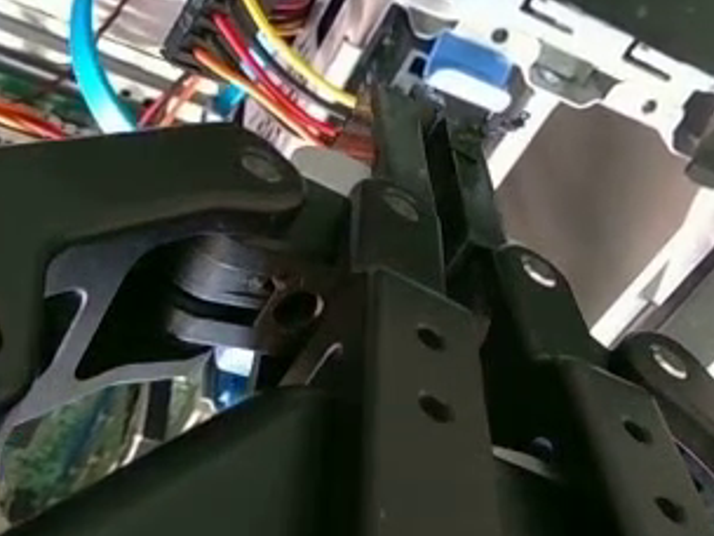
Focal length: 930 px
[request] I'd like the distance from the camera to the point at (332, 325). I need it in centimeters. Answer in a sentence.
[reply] The point at (332, 325) is at a depth of 10.1 cm.
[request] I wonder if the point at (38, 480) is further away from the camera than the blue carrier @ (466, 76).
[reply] yes
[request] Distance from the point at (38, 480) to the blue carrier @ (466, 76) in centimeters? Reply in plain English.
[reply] Straight-line distance, the blue carrier @ (466, 76) to the point at (38, 480): 37.7 cm.
